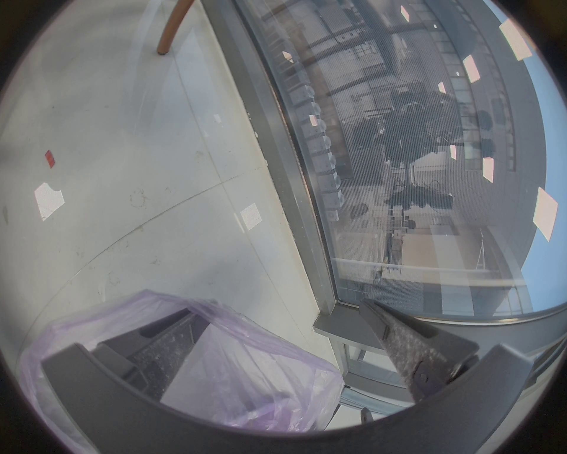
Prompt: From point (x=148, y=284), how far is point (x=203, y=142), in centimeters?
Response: ~27.7 centimeters

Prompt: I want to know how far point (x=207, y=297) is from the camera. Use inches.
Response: Roughly 11.0 inches from the viewpoint.

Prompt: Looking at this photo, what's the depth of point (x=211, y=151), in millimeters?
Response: Depth: 280 millimeters.

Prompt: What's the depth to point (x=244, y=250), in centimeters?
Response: I'd estimate 35.7 centimeters.

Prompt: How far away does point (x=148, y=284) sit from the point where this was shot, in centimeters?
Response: It's roughly 18.9 centimeters from the lens.

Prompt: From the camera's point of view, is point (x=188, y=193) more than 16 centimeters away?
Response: yes

